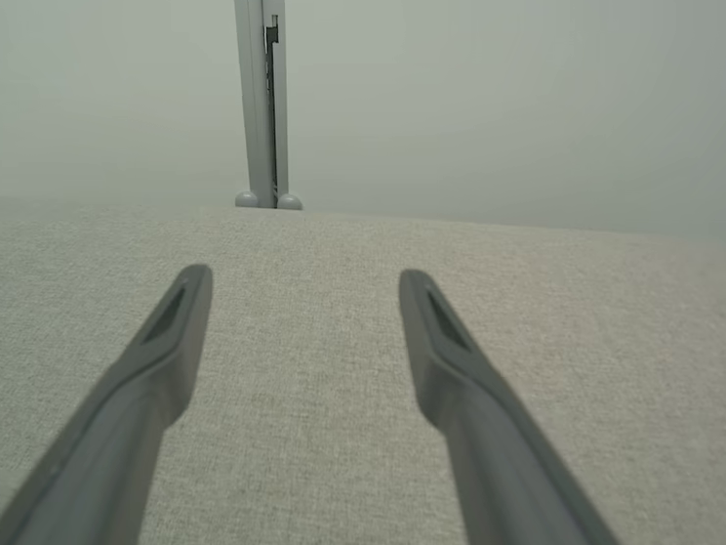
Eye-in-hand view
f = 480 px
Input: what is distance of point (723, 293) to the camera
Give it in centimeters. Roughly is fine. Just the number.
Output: 36
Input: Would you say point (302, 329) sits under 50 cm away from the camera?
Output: Yes
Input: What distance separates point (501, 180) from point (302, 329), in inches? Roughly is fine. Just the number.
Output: 20
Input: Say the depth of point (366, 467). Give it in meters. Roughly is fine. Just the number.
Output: 0.21
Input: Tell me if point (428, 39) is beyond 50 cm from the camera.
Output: Yes
